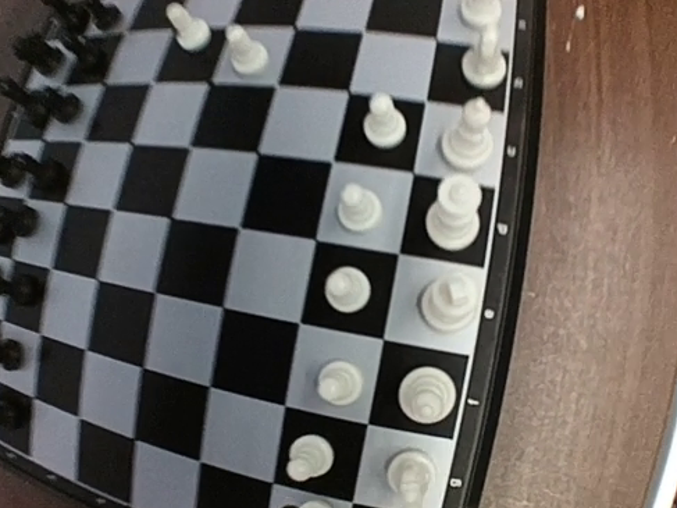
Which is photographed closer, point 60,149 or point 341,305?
point 341,305

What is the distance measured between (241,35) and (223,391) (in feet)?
0.474

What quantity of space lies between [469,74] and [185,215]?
0.421 feet

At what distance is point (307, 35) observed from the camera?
19.3 cm

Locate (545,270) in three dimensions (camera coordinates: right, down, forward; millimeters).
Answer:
(83, 6, 176)

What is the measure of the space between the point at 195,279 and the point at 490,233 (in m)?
0.115

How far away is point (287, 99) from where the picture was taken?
0.189 meters

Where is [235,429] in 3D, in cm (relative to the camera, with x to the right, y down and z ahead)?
(-4.1, 6.7, 16.9)

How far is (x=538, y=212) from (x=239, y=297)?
125 millimetres

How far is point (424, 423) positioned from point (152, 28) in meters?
0.224

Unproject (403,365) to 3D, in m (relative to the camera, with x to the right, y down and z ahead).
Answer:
(0.023, 0.040, 0.163)

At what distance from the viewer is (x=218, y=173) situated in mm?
188

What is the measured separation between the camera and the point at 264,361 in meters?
0.172

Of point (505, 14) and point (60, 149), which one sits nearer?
point (505, 14)

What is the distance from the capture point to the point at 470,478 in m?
0.152

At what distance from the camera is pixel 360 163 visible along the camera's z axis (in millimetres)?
178

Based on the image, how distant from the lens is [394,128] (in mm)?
173

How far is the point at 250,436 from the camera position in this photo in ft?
0.551

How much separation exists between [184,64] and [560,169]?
17.6 centimetres

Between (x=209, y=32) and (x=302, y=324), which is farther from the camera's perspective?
(x=209, y=32)

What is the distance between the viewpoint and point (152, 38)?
8.24 inches
